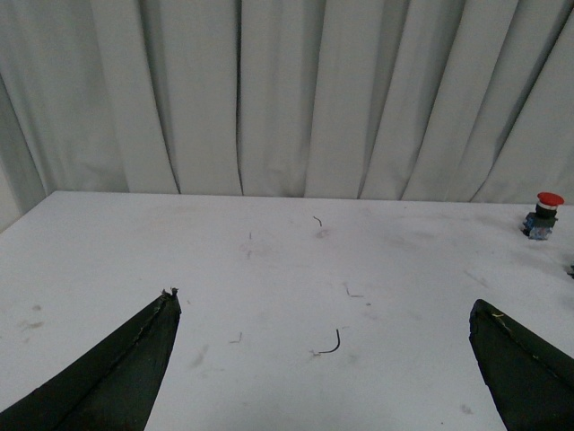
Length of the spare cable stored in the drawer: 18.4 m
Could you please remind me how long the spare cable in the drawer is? The spare cable in the drawer is 18.4 m long.
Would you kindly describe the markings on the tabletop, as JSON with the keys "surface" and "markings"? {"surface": "tabletop", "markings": "scattered short dark lines and faint smudges"}
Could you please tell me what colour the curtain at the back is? The curtain is a pale grey.
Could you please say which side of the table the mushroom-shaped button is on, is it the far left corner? No, the far right corner.
Which sits closer to the camera, the surface at (362, 305) or the surface at (175, 216), in this frame? The surface at (362, 305)
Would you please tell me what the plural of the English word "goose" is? The plural of "goose" is "geese".
